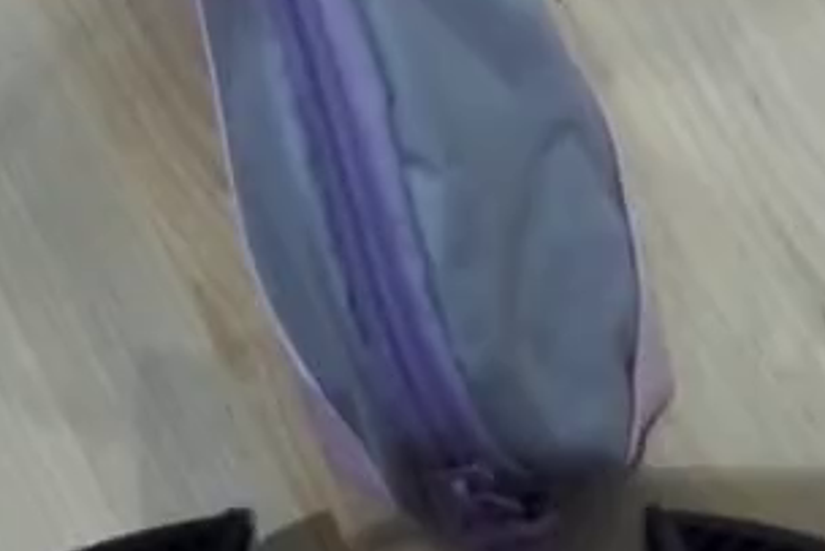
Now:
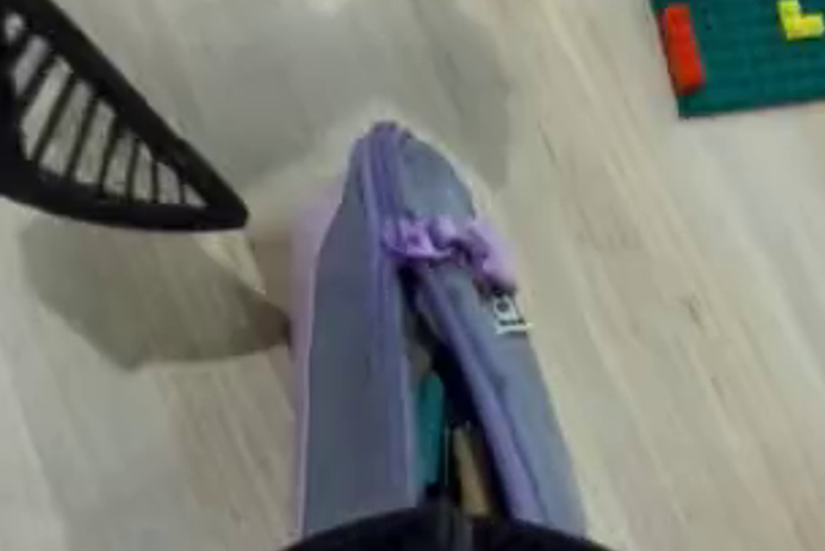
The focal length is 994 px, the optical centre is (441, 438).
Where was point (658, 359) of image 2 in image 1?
out of view
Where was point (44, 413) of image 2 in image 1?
out of view
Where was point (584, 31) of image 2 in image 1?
out of view
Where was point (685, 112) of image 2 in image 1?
out of view
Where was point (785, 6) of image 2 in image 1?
out of view
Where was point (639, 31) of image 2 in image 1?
out of view
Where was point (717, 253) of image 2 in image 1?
out of view
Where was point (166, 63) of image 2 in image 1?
out of view
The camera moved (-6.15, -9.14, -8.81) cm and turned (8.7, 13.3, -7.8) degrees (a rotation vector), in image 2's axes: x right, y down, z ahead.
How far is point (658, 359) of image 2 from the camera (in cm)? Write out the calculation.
Same point in image 1: out of view, so can't triangulate
Depth by eye ≈ 36.7 cm
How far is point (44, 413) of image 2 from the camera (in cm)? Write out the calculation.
Same point in image 1: out of view, so can't triangulate
Depth by eye ≈ 33.8 cm
